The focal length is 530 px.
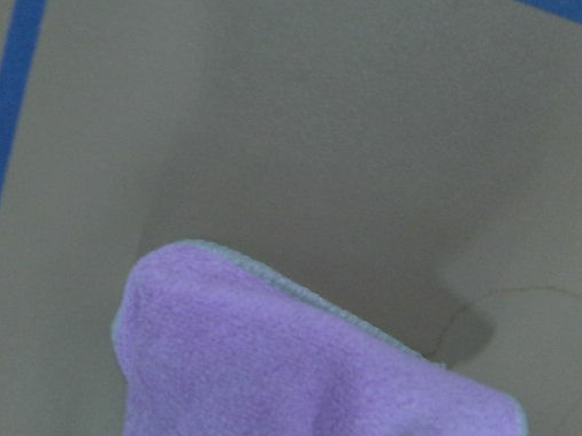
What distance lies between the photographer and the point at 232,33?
0.614ft

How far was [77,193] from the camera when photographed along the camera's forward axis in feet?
0.653

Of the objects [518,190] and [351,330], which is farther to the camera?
[518,190]

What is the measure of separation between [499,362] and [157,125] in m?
0.159

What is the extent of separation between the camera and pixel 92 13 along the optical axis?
18.7 cm

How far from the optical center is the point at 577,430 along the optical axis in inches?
8.38

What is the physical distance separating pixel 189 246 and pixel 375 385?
3.11 inches

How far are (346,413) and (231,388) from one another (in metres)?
0.037

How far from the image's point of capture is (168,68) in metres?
0.190

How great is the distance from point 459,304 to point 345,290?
44 millimetres

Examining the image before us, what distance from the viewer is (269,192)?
0.648ft

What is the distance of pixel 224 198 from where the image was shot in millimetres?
198

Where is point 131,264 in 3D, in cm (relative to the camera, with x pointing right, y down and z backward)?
(-6.1, 1.8, -20.4)

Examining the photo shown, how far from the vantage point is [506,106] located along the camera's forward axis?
190 millimetres

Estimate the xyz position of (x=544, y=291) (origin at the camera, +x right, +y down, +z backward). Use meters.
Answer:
(0.097, 0.028, -0.203)

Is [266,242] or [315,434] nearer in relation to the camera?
[315,434]

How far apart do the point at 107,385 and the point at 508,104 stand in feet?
0.615

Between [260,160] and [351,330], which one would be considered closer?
[351,330]

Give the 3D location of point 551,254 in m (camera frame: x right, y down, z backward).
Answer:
(0.098, 0.014, -0.200)

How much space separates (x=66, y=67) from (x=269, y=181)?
3.28 inches

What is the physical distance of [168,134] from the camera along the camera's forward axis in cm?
19.4
